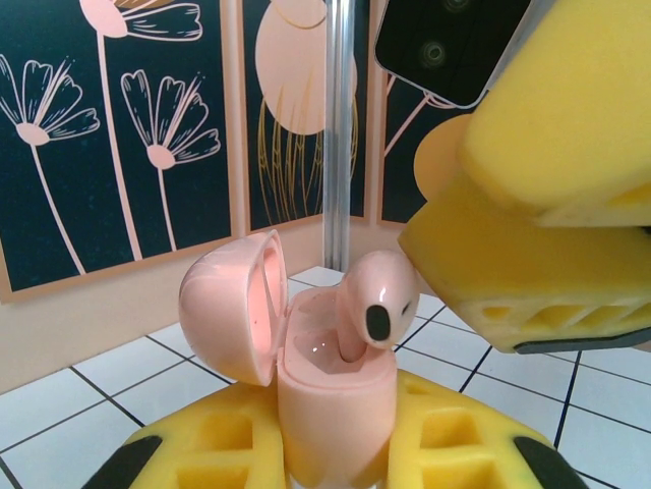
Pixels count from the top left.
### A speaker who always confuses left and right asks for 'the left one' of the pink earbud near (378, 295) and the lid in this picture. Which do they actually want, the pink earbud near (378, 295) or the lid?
the pink earbud

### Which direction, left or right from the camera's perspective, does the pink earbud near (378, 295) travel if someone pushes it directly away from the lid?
right

